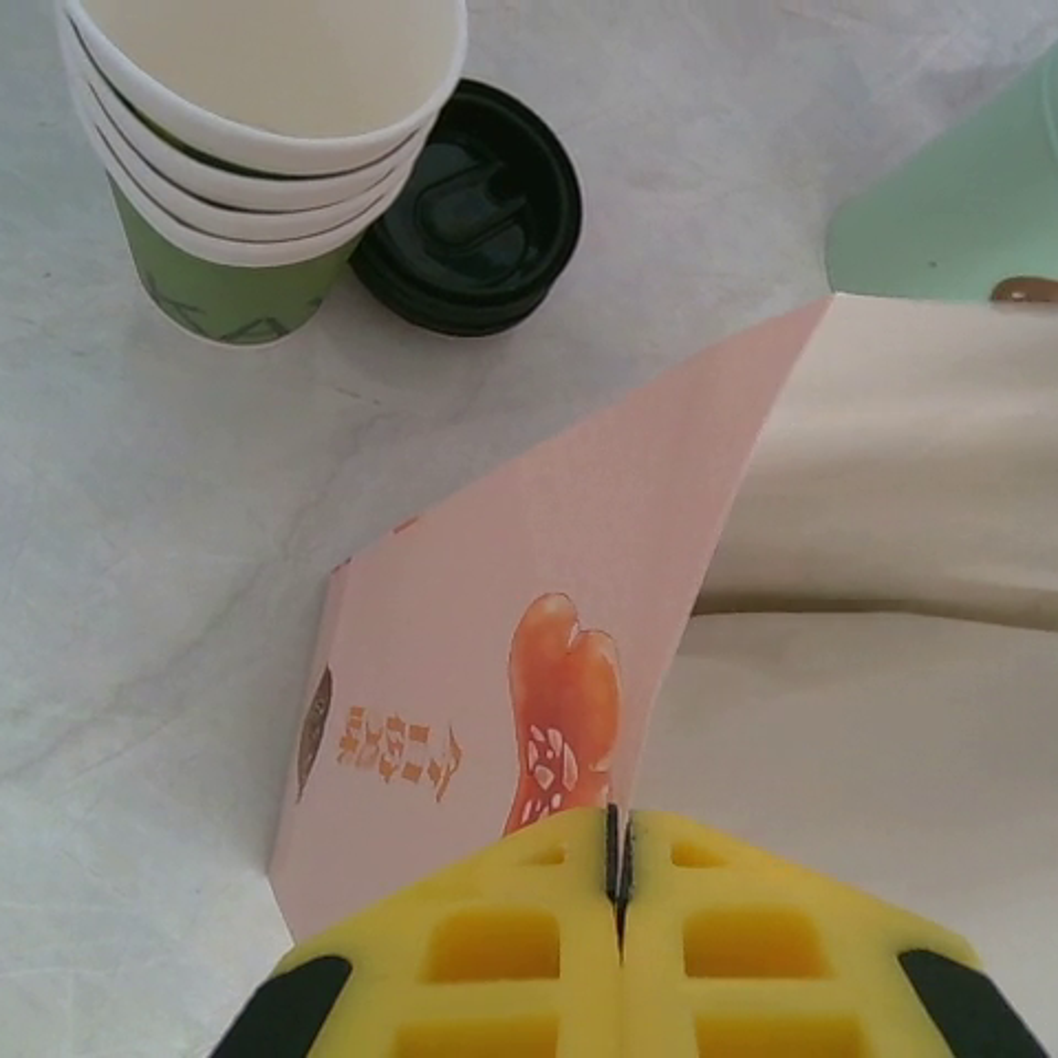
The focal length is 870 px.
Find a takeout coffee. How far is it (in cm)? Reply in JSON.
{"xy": [472, 210], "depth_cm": 34.0}
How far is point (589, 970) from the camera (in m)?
0.062
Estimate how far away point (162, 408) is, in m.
0.308
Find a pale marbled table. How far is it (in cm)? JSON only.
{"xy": [98, 574], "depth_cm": 29.0}
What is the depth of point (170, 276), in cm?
26.0
